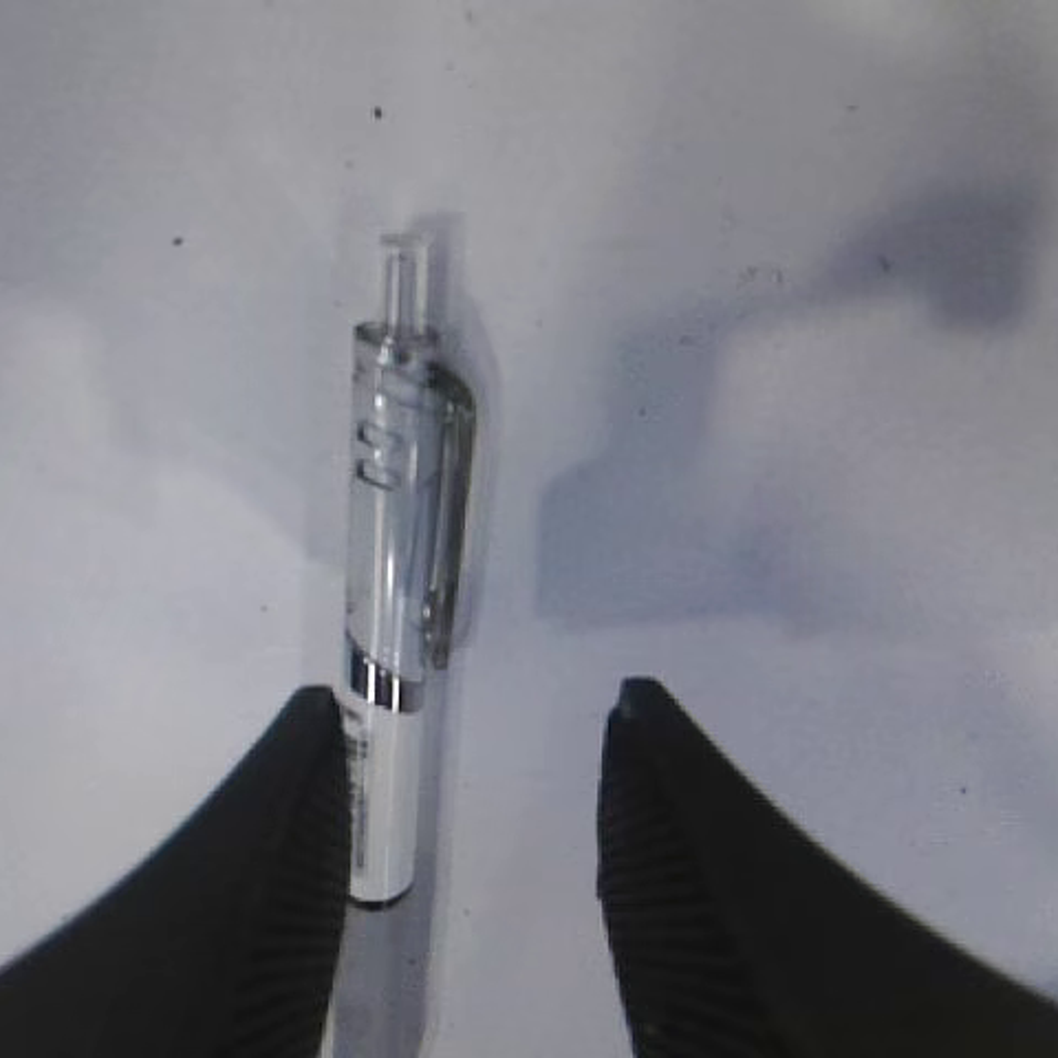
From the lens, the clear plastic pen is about 13.5 cm away.
